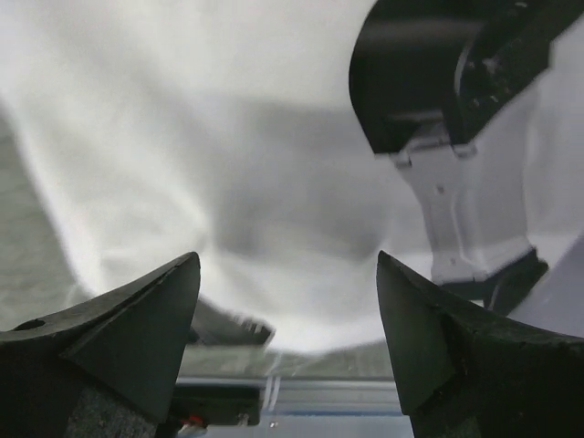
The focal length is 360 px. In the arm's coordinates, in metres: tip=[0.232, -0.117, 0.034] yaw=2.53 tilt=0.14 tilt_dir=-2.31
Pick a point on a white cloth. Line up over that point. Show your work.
White cloth: at (181, 127)
Spot straight below the gripper: (287, 223)
Gap right in the image ≈ -0.038 m
Gap up in the image ≈ 0.049 m
Image right, in the arm's axes = (cos(yaw), sin(yaw)) = (cos(2.53), sin(2.53)) = (-0.819, 0.574)
Image up, in the arm's axes = (-sin(yaw), cos(yaw)) = (-0.574, -0.819)
Move = gap right * image right + gap up * image up = -0.038 * (-0.819, 0.574) + 0.049 * (-0.574, -0.819) = (0.003, -0.062) m
Target = tip + move = (0.232, -0.117) + (0.003, -0.062) = (0.235, -0.179) m
Distance to move = sqrt(0.003^2 + (-0.062)^2) = 0.062 m
Lined up before moving (within 0.02 m)? 0.062 >= 0.02, so no
